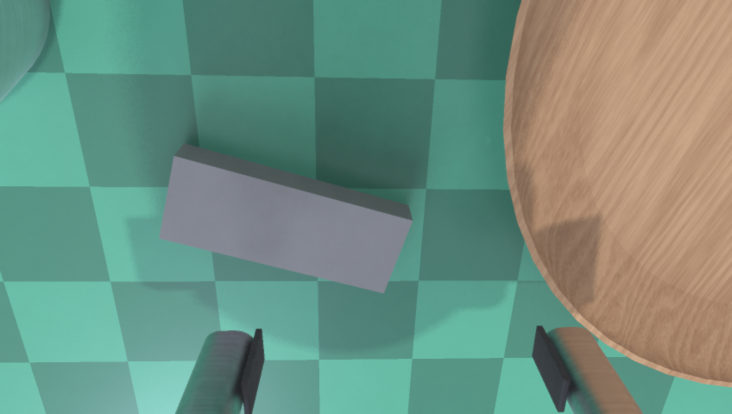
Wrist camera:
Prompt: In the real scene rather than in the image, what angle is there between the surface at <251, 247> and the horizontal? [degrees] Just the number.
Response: 0

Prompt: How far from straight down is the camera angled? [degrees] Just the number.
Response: 26

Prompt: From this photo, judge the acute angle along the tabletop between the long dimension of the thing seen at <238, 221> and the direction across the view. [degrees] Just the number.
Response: 18

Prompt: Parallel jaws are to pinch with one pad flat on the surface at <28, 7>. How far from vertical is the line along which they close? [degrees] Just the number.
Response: 77

